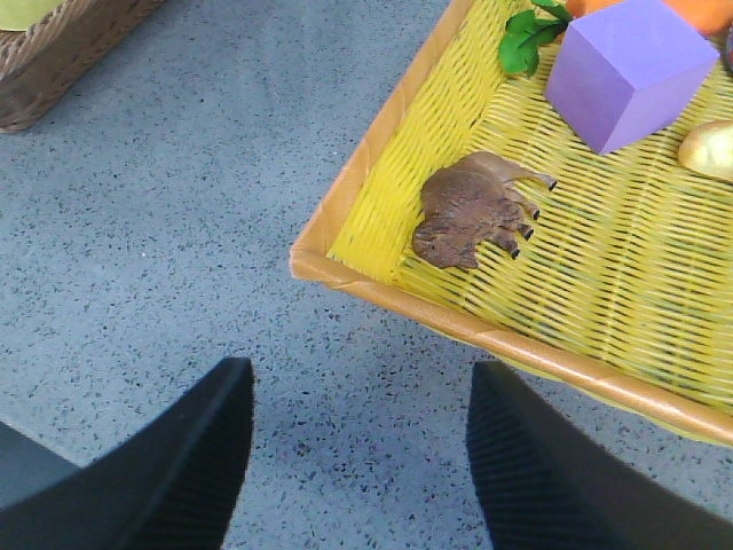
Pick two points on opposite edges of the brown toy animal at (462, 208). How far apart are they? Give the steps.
Actual size ≈ 6.2 cm
Edges: (420, 192), (531, 236)
Apparent size = √((531 − 420)² + (236 − 192)²) = 119 px
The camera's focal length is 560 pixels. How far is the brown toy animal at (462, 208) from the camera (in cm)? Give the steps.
Distance from the camera = focal length × actual size / apparent size = 560 × 6.2 / 119 = 29.2 cm
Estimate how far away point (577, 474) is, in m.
0.07
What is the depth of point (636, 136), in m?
0.34
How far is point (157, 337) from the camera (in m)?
0.29
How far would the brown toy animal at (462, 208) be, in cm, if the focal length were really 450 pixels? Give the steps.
Distance from the camera = focal length × actual size / apparent size = 450 × 6.2 / 119 = 23.4 cm
